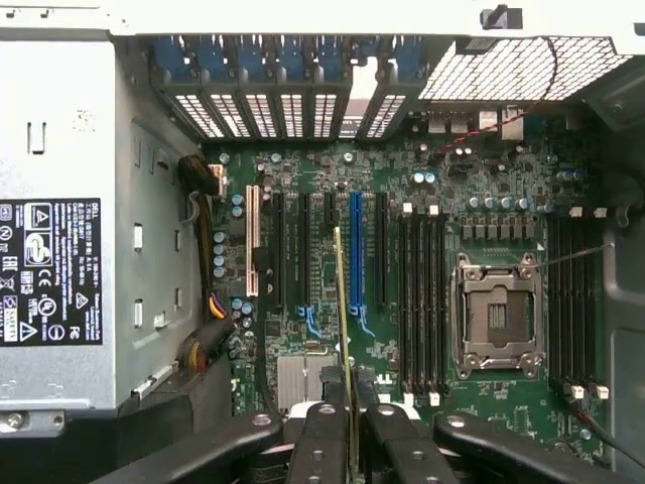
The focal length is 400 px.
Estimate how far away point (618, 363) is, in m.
0.32
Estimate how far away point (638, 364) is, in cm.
29.8
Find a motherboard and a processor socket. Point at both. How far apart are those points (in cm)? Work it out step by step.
Motherboard: at (476, 315), depth ≈ 32.2 cm
Processor socket: at (496, 315), depth ≈ 32.3 cm
Gap across the image ≈ 1.7 cm
Depth gap = 32.3 - 32.2 = 0.1 cm
Total distance = sqrt(gap across the image^2 + depth gap^2) = sqrt(1.7^2 + 0.1^2) = 1.7 cm
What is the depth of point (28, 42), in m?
0.17
